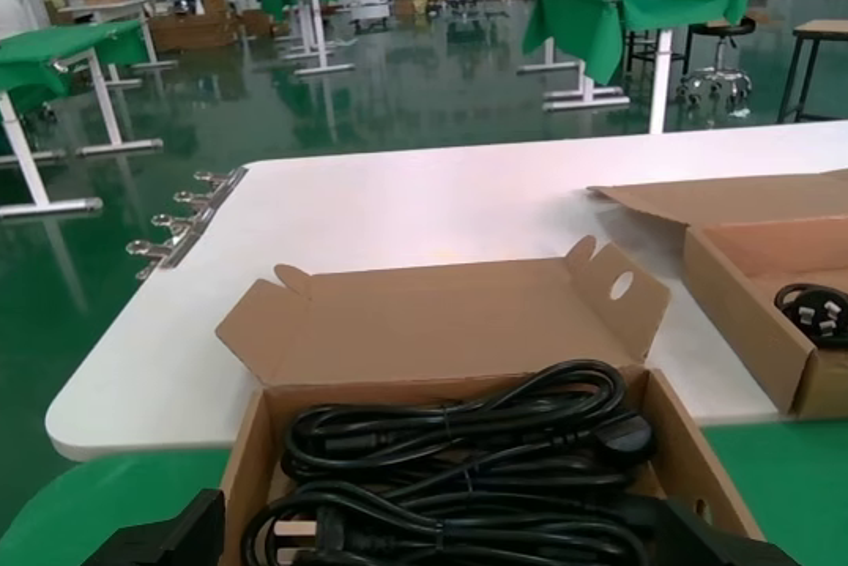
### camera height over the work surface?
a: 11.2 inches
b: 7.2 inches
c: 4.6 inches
a

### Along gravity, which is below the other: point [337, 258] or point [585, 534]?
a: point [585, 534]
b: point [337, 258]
b

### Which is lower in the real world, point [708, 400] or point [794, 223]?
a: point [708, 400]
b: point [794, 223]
a

